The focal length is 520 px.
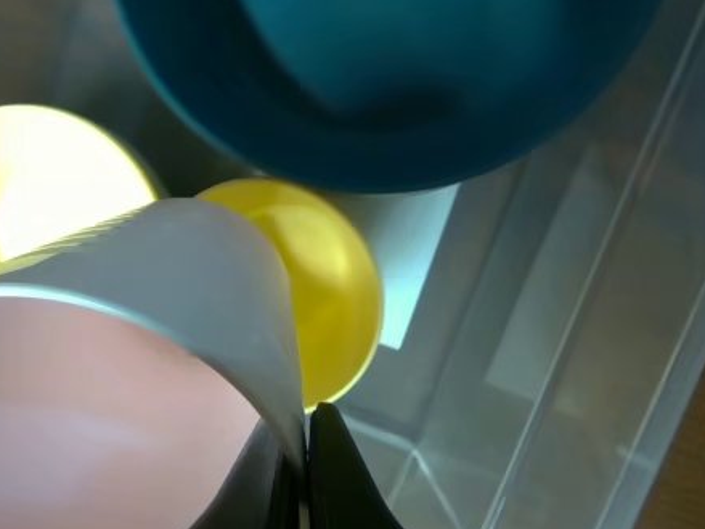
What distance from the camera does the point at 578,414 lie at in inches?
10.21

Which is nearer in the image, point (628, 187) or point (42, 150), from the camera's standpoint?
point (42, 150)

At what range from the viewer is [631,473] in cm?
26.1

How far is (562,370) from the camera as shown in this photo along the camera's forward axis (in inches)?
10.16

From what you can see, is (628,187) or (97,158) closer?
(97,158)

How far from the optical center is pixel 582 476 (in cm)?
26.1

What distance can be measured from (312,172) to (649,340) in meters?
0.186

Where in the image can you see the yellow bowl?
(12,171)

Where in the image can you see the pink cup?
(28, 404)

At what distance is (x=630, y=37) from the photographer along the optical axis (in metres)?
0.161

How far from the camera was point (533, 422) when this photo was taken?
25.9 cm

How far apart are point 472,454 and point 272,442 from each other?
20.3 centimetres

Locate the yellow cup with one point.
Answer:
[325,291]

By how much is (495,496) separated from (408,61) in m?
0.207

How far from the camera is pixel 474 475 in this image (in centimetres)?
26.1

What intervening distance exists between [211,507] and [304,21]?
21.1 cm

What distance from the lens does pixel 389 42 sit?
0.225 m

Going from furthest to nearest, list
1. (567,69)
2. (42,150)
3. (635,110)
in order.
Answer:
1. (635,110)
2. (42,150)
3. (567,69)

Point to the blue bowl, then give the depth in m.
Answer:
(379,66), 0.226 m

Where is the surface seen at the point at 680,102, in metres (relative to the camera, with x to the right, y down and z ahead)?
(0.148, -0.074, 0.252)

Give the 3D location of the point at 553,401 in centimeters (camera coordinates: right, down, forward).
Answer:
(9.4, 6.5, 25.9)
